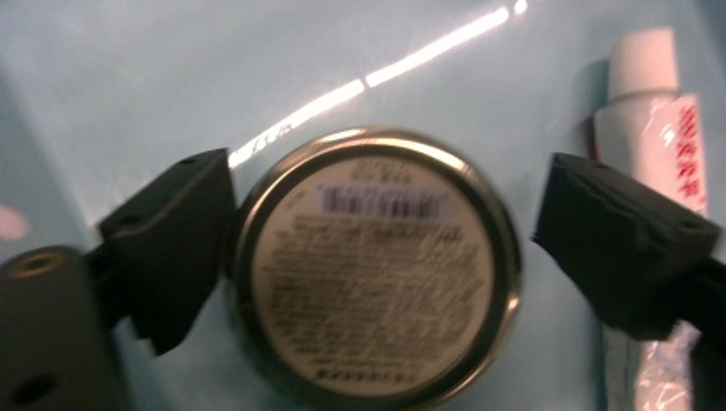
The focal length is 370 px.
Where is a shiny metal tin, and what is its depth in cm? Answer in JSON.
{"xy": [357, 142], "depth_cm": 8.5}
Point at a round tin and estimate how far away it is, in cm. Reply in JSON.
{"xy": [374, 268], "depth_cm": 8.6}
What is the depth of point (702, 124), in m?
0.114
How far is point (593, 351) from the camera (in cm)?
11.2
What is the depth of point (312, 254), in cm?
8.4
